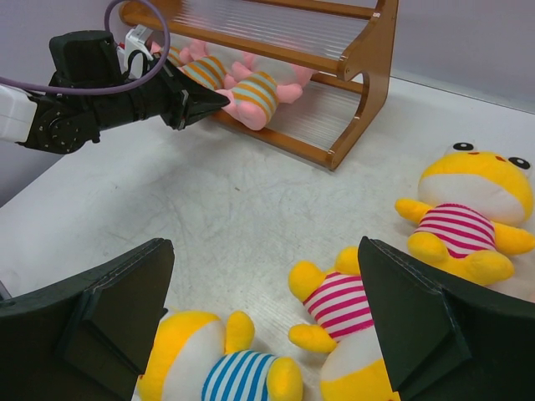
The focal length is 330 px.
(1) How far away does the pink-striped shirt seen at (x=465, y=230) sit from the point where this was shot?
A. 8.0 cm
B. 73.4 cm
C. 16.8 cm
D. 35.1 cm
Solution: D. 35.1 cm
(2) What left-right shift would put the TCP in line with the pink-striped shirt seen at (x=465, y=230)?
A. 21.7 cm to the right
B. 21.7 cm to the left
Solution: A. 21.7 cm to the right
